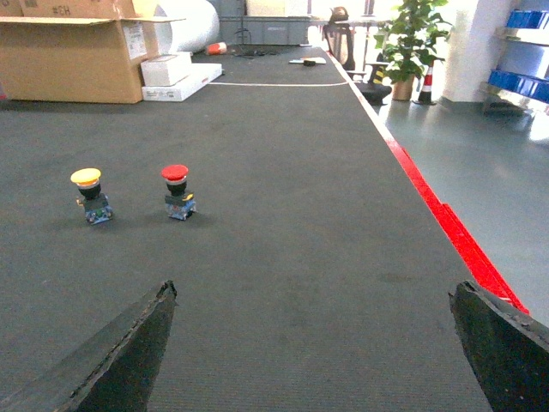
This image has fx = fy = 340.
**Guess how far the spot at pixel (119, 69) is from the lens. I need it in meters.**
1.082

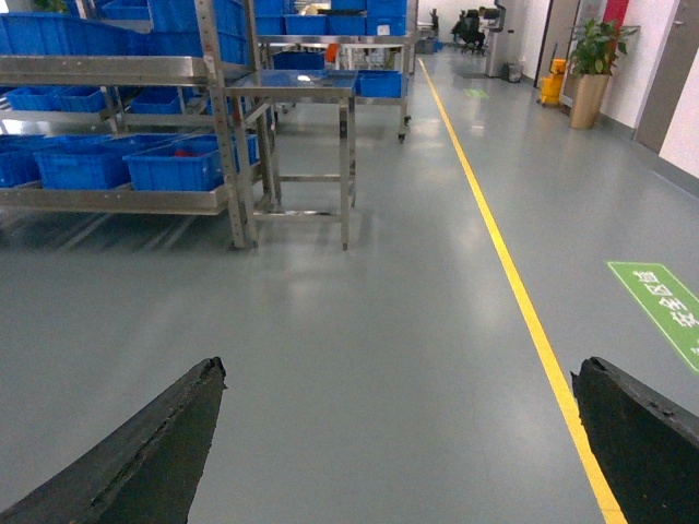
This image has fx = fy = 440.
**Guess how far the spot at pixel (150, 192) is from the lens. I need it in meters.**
1.928

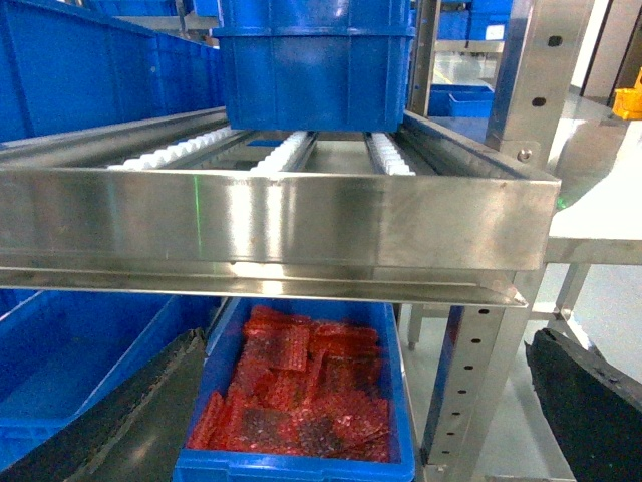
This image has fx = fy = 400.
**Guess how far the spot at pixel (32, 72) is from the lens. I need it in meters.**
0.462

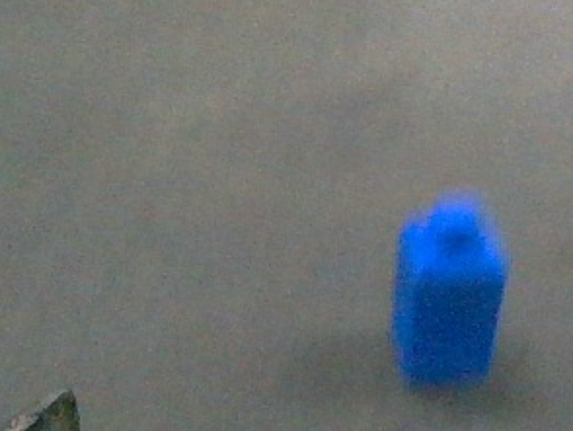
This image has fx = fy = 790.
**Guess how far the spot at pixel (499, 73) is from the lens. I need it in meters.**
0.793

